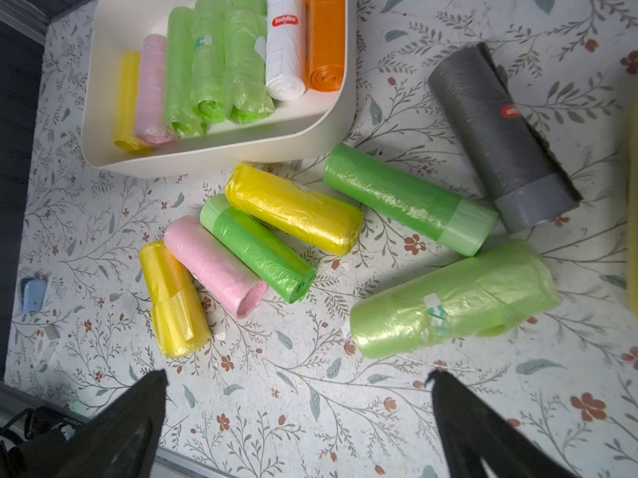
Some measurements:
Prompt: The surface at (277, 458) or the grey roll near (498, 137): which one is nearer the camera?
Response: The grey roll near (498, 137).

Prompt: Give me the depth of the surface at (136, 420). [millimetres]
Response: 76 millimetres.

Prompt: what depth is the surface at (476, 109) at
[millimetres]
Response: 225 millimetres.

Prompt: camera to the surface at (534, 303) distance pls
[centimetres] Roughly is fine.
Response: 19 centimetres.

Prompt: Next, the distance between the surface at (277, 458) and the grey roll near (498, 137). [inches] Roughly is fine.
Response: 14 inches.

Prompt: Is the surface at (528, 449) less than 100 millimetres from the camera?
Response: Yes.

